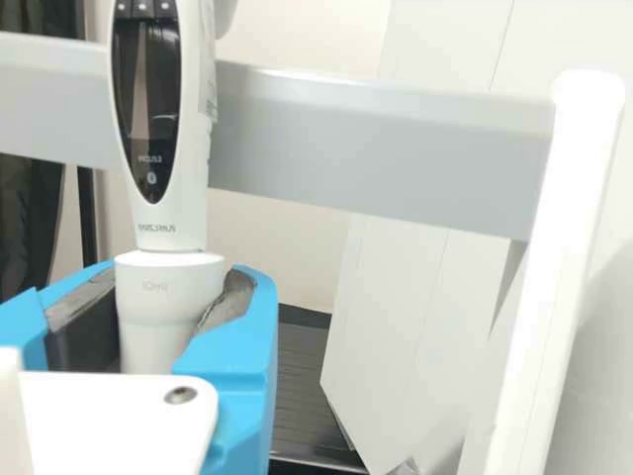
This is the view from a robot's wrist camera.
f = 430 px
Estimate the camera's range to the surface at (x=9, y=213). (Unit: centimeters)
97.6 cm from the camera.

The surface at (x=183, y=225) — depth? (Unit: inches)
I'd estimate 4.3 in.

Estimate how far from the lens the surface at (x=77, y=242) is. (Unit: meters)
I'd estimate 1.185 m.

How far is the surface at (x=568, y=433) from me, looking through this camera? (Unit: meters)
0.231 m, roughly.

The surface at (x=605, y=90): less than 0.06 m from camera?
nope

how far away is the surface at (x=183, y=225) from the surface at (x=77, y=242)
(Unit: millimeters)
Roughly 1243 mm in a straight line.

